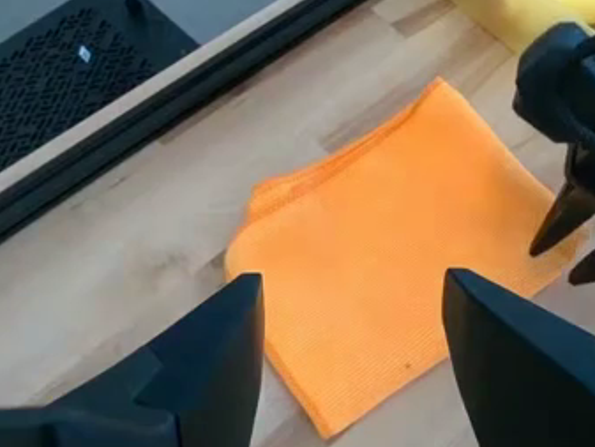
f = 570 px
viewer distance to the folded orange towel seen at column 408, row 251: 14.7 inches
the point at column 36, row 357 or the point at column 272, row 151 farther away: the point at column 272, row 151
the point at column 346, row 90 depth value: 16.6 inches
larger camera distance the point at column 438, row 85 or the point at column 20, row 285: the point at column 438, row 85
